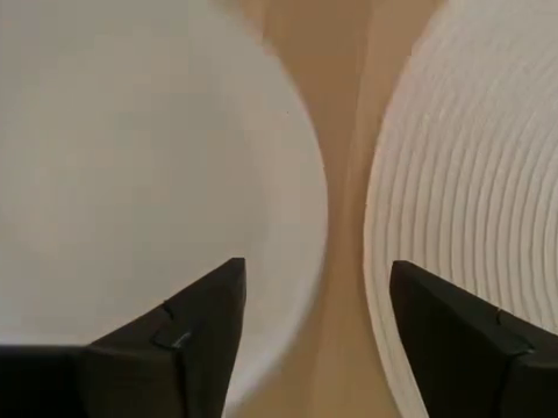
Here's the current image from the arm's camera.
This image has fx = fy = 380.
Operator: is the surface at (486,375) closer than 100 millimetres to the camera
Return a boolean.
Robot: True
Operator: is the surface at (223,166) closer than 300 millimetres to the camera
Return a boolean.
Robot: True
Operator: is the surface at (169,87) closer than 340 millimetres to the camera
Return a boolean.
Robot: True
Operator: is the surface at (52,157) closer than 100 millimetres to the camera
Return a boolean.
Robot: False
